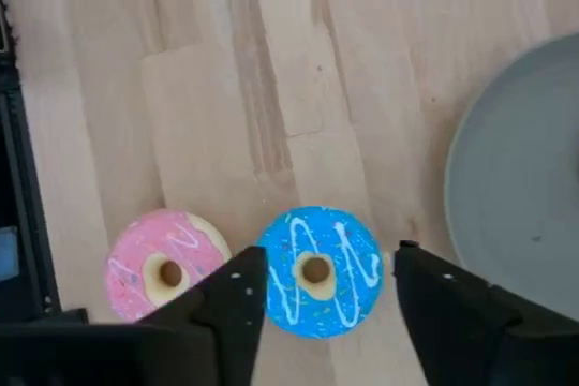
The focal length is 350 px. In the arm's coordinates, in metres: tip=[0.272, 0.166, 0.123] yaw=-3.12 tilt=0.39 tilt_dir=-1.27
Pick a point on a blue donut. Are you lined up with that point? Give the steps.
Blue donut: at (321, 272)
Going straight down, the gripper lands at: (333, 228)
Error right in the picture ≈ -0.008 m
Error up in the picture ≈ -0.029 m
Picture right, in the arm's axes = (cos(yaw), sin(yaw)) = (cos(-3.12), sin(-3.12)) = (-1.000, -0.022)
Picture up, in the arm's axes = (-sin(yaw), cos(yaw)) = (0.022, -1.000)
Move = error right × picture right + error up × picture up = -0.008 × (-1.000, -0.022) + (-0.029) × (0.022, -1.000) = (0.007, 0.029) m
Target = tip + move = (0.272, 0.166) + (0.007, 0.029) = (0.279, 0.195) m
Length of the move = √(0.007² + 0.029²) = 0.030 m
Lined up (within 0.02 m)? 0.030 ≥ 0.02, so no
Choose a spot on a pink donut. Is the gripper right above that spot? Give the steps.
Pink donut: at (165, 271)
Going straight down, the gripper lands at: (333, 228)
Error right in the picture ≈ -0.109 m
Error up in the picture ≈ -0.031 m
Picture right, in the arm's axes = (cos(yaw), sin(yaw)) = (cos(-3.12), sin(-3.12)) = (-1.000, -0.022)
Picture up, in the arm's axes = (-sin(yaw), cos(yaw)) = (0.022, -1.000)
Move = error right × picture right + error up × picture up = -0.109 × (-1.000, -0.022) + (-0.031) × (0.022, -1.000) = (0.108, 0.033) m
Target = tip + move = (0.272, 0.166) + (0.108, 0.033) = (0.380, 0.199) m
Length of the move = √(0.108² + 0.033²) = 0.113 m
Lined up (within 0.02 m)? 0.113 ≥ 0.02, so no
